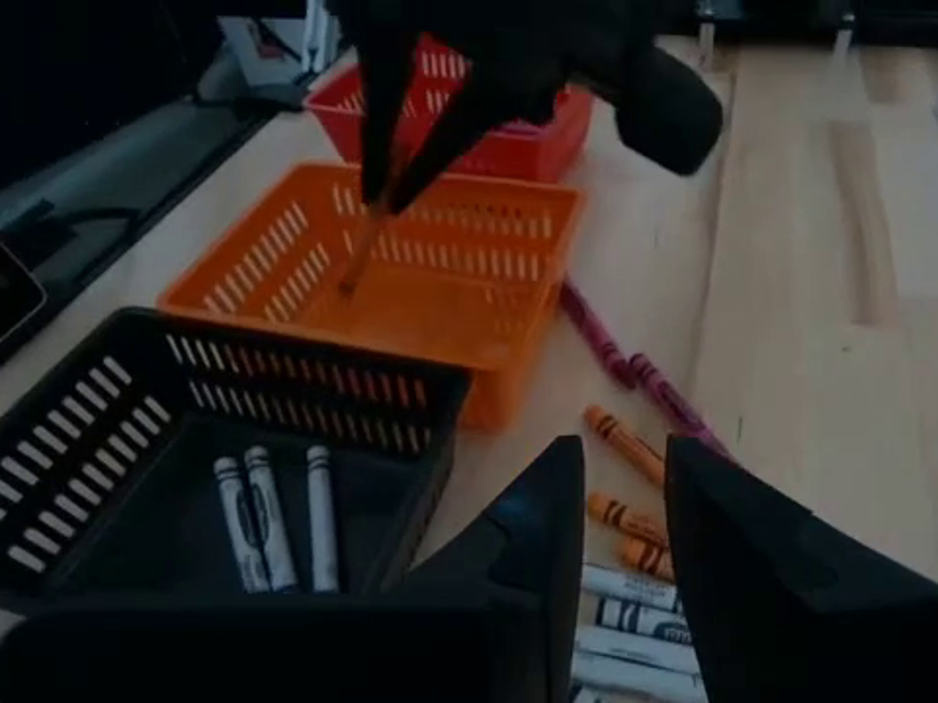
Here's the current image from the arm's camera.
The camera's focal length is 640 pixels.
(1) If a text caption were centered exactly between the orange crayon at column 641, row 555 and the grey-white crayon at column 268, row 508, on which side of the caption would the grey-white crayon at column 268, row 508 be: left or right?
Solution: left
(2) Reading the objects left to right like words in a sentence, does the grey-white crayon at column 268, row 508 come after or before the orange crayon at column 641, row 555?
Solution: before
